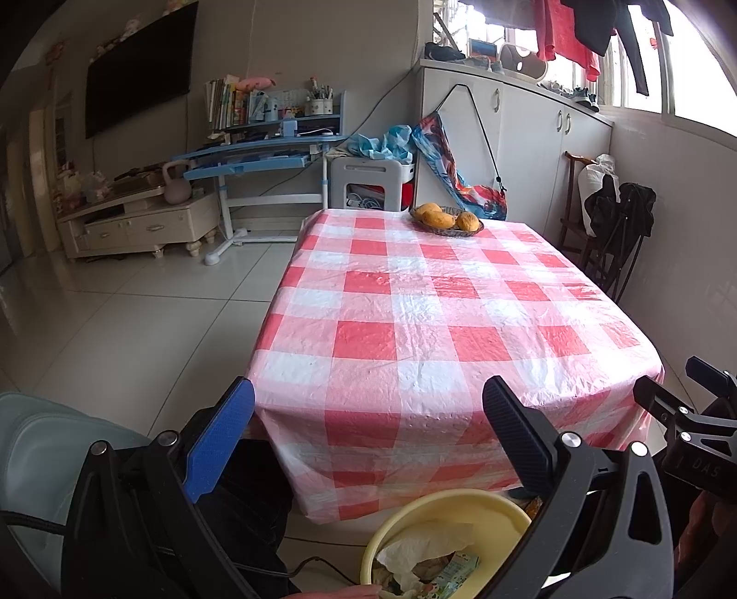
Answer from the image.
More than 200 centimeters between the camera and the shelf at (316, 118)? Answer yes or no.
No
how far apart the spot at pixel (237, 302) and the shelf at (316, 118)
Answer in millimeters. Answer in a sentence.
Measured in 3D, the distance from the spot at pixel (237, 302) to the shelf at (316, 118) is 976 millimeters.
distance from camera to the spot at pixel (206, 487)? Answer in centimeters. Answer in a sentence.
Relative to the camera, the spot at pixel (206, 487) sits at a depth of 6.1 centimeters.
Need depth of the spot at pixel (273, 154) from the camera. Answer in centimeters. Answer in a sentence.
The spot at pixel (273, 154) has a depth from the camera of 101.7 centimeters.
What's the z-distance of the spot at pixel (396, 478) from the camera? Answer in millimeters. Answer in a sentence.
In this image, the depth of the spot at pixel (396, 478) is roughly 260 millimeters.
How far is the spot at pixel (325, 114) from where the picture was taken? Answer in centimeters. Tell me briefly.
The depth of the spot at pixel (325, 114) is 119.7 centimeters.
